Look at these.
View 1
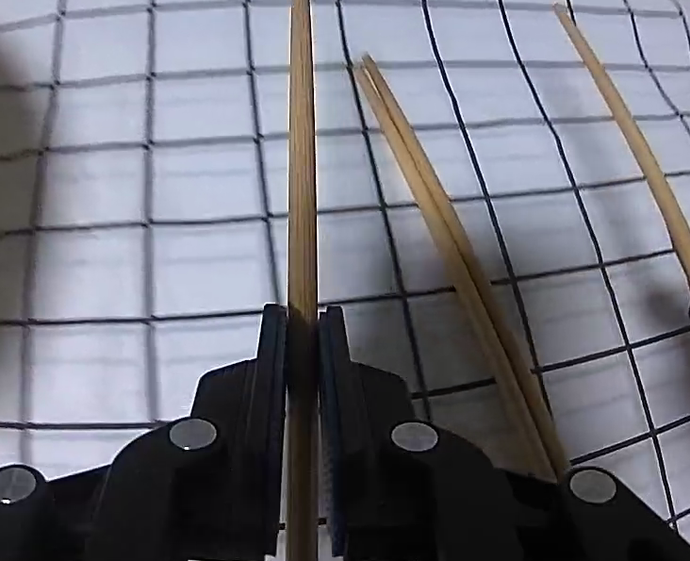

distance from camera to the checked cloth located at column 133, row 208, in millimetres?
218mm
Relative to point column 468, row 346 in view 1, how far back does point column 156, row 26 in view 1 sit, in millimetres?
33mm
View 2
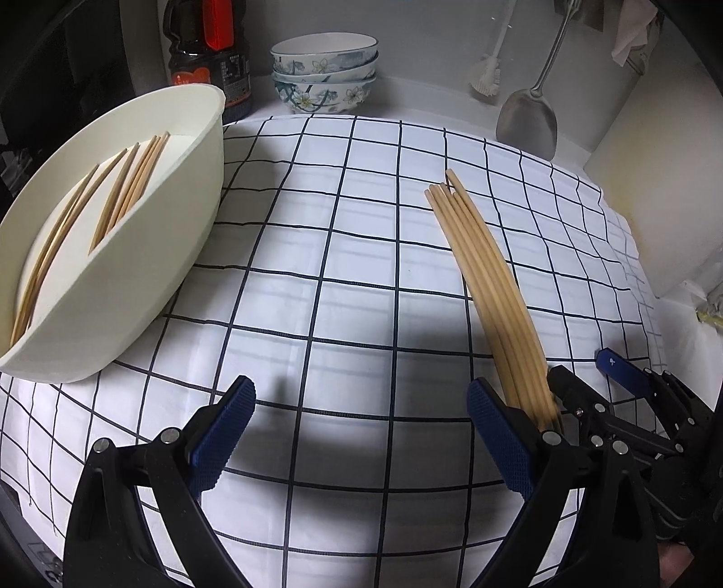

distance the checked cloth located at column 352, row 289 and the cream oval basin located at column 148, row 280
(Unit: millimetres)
116mm
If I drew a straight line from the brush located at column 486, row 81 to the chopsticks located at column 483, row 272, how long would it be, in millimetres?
297mm
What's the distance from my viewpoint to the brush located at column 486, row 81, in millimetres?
255mm
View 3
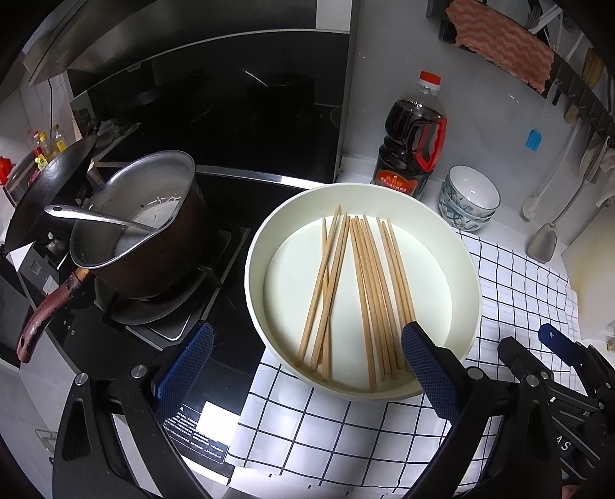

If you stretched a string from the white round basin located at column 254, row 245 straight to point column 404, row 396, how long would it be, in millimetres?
221mm
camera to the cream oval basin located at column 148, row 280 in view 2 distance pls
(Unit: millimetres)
108mm
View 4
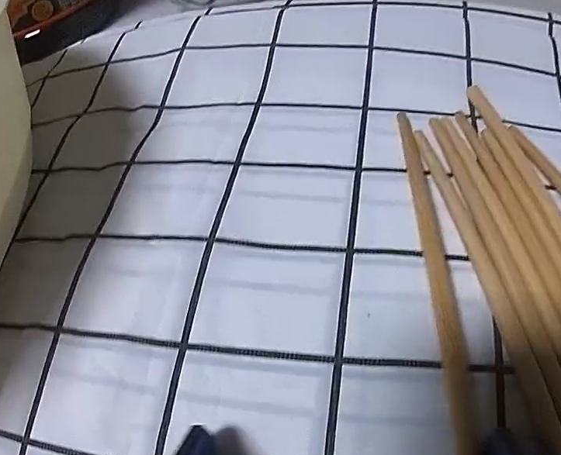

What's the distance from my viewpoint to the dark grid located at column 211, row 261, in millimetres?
158mm
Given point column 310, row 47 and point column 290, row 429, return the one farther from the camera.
Point column 310, row 47
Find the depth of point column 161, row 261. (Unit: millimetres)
161mm
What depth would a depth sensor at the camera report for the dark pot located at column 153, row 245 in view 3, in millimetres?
188mm
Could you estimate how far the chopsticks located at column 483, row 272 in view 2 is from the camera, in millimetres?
180mm
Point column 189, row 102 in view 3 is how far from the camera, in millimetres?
344mm
